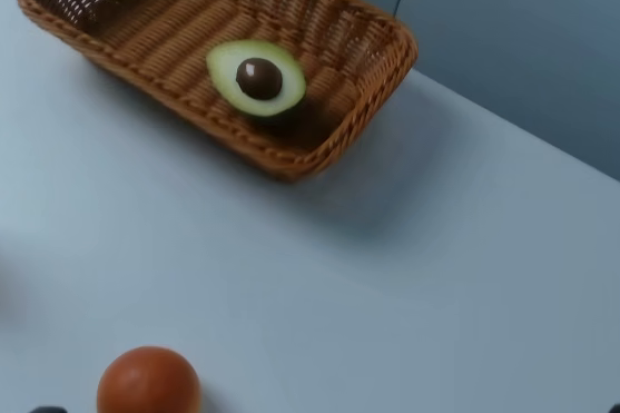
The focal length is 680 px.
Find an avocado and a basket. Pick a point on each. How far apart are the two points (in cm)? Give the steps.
Avocado: pixel (256, 75), depth ≈ 52.8 cm
Basket: pixel (149, 35), depth ≈ 59.7 cm
Difference in the image plane ≈ 11.2 cm
Depth difference = 59.7 − 52.8 = 6.9 cm
Total distance = √(difference in the image plane² + depth difference²) = √(11.2² + 6.9²) = 13.2 cm
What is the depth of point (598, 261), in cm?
57.2
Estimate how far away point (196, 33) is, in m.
0.606
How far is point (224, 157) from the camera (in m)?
0.558
